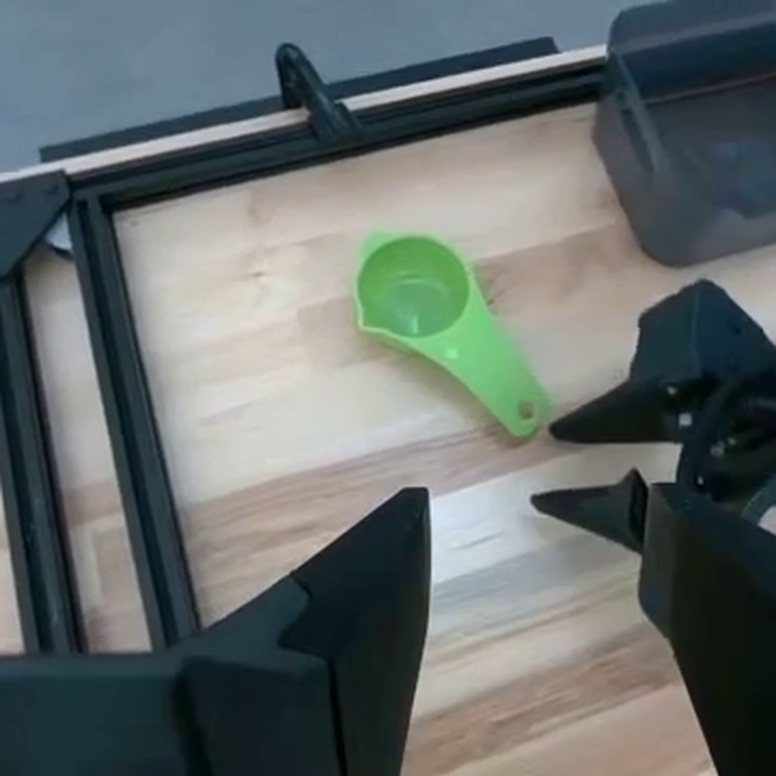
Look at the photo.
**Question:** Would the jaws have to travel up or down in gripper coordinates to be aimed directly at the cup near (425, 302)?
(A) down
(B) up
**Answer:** A

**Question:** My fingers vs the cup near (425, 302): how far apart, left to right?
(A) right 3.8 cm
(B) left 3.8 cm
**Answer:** B

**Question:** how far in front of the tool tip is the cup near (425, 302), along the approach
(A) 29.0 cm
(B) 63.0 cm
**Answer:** A

